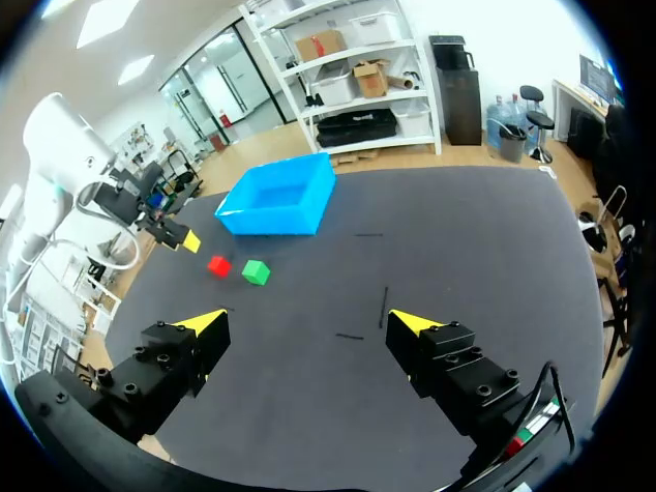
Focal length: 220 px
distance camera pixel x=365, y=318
roughly 0.27 m

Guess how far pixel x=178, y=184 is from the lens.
roughly 3.01 m

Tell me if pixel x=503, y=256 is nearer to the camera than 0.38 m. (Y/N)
Y

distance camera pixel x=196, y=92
roughly 2.91 m

